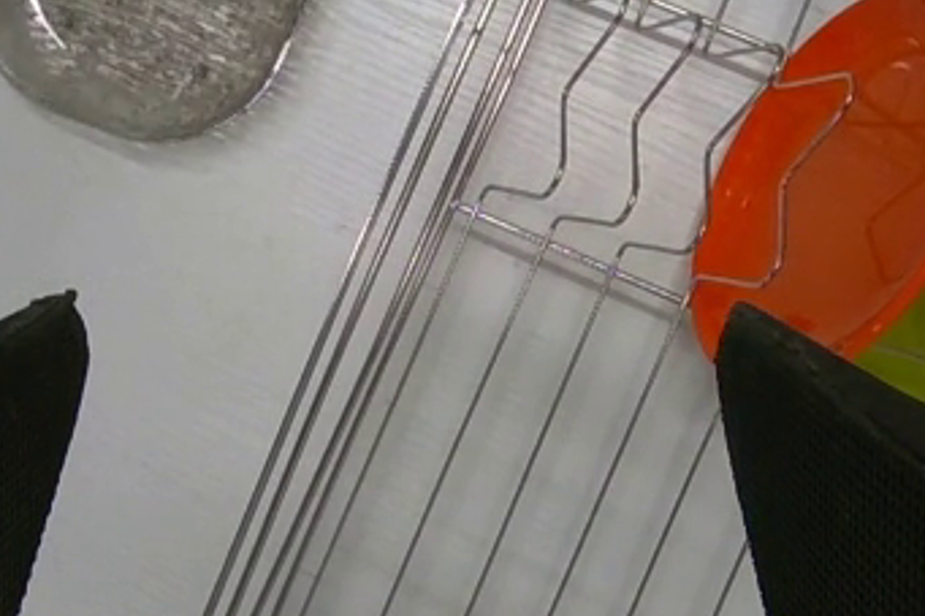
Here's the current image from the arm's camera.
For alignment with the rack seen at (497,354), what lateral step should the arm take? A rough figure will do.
3 centimeters to the right
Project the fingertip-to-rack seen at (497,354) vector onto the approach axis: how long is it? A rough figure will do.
15 centimeters
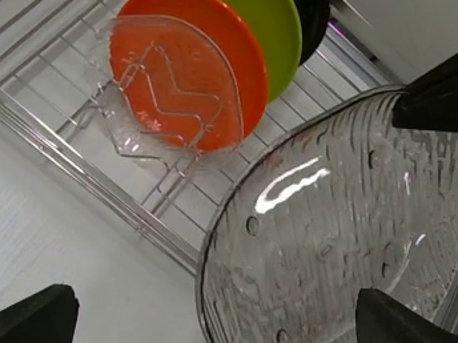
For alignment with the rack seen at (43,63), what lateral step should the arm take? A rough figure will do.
17 centimeters to the left
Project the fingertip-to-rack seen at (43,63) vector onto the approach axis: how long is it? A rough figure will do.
35 centimeters
